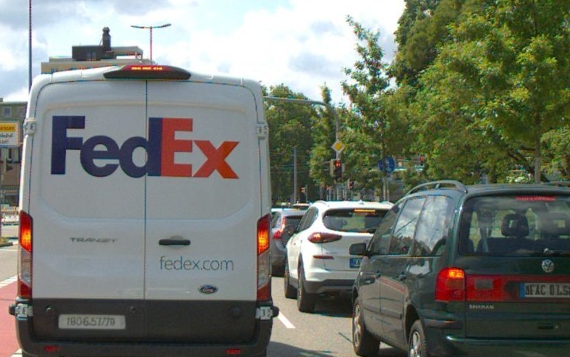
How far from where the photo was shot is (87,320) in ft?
28.0

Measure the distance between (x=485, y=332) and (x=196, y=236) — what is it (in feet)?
7.93

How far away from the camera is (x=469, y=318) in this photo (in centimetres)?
926

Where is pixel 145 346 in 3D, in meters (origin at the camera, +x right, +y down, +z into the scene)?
(-1.04, 1.18, 8.56)

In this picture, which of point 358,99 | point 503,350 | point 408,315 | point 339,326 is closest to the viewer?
point 503,350

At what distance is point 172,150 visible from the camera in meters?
8.68

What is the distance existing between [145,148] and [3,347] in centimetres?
495

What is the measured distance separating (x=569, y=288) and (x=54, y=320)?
401cm

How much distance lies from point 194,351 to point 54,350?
103cm

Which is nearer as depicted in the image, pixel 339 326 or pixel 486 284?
pixel 486 284

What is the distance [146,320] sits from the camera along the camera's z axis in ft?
27.8

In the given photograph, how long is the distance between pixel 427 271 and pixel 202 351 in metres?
1.92

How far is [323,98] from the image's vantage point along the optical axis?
54.4 meters

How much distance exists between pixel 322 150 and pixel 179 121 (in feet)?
147

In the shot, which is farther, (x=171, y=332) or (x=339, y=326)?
(x=339, y=326)

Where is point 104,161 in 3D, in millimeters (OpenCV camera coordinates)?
(-1343, -125, 8627)

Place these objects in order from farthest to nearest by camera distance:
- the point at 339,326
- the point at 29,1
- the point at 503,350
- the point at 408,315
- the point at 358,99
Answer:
the point at 29,1
the point at 358,99
the point at 339,326
the point at 408,315
the point at 503,350

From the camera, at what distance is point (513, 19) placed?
711 inches

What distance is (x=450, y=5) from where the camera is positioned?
258ft

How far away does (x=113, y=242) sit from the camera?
8.58m

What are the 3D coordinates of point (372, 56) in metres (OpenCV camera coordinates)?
(2.38, -3.16, 32.37)

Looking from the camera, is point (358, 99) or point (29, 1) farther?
point (29, 1)

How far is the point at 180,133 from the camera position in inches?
342
